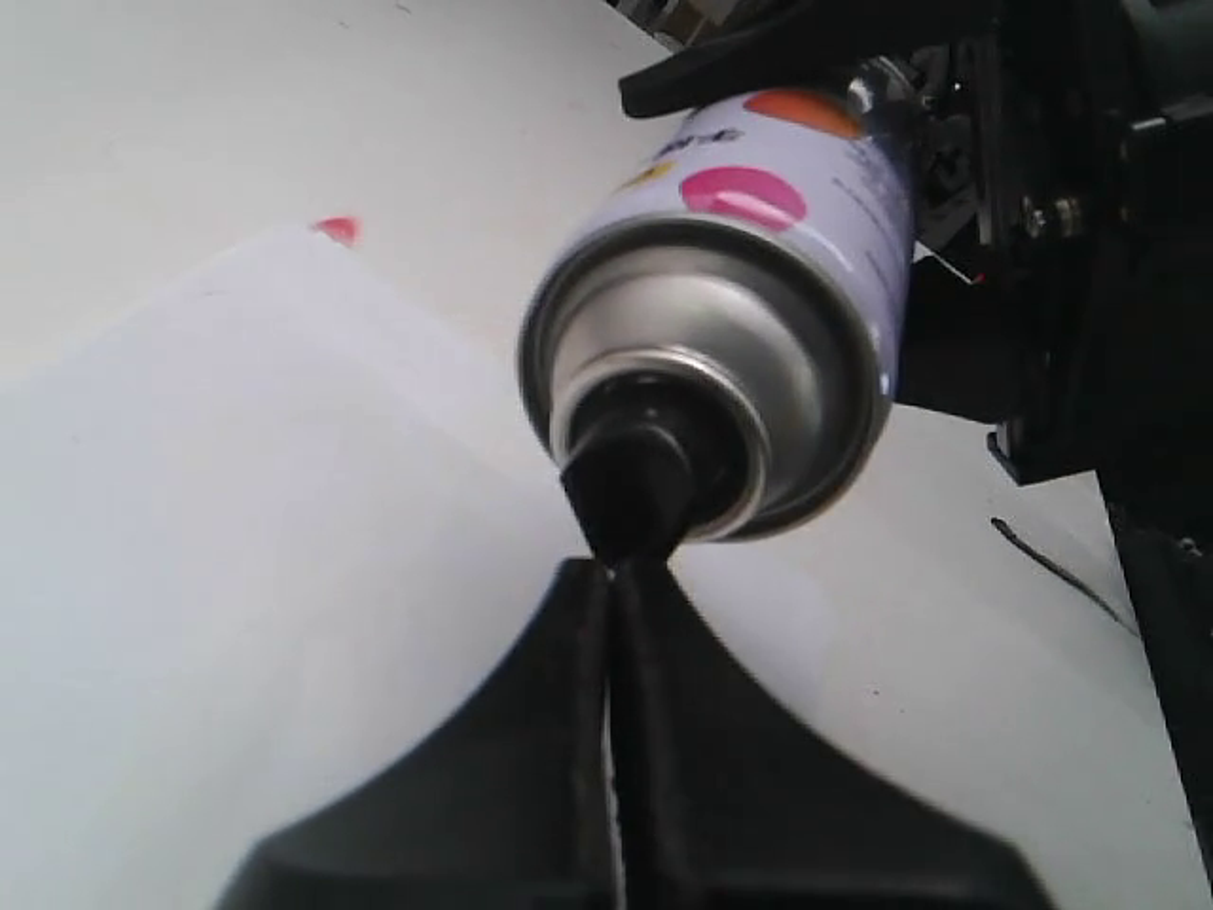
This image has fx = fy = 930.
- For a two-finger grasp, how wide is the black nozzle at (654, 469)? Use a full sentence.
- Measured across, the black nozzle at (654, 469) comes to 27 mm.
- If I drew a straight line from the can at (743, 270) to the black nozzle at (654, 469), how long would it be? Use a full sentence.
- In the real scene, the can at (743, 270) and the black nozzle at (654, 469) are separated by 34 mm, point to point.
